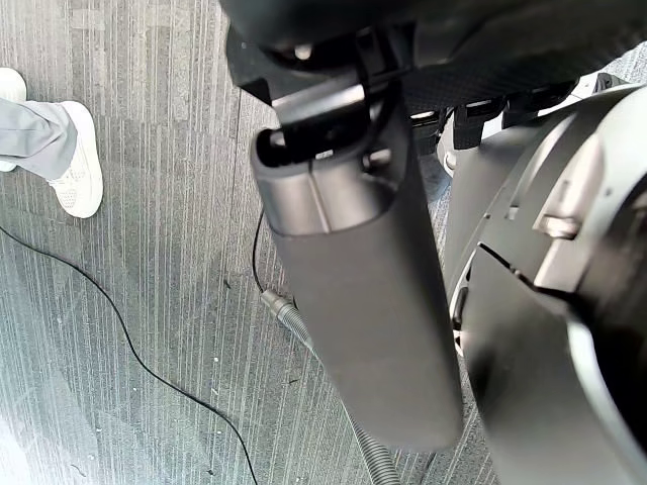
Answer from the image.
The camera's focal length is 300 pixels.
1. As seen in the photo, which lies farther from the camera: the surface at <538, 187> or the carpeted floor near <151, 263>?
The carpeted floor near <151, 263>.
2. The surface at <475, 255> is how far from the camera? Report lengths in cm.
Around 8.9 centimetres.
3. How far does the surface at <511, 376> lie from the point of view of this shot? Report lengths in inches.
Around 2.4 inches.
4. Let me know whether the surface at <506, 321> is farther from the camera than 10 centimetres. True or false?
False.
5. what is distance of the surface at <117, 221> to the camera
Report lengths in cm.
Around 71.7 centimetres.
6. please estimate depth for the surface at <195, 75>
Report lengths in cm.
Around 63.2 centimetres.
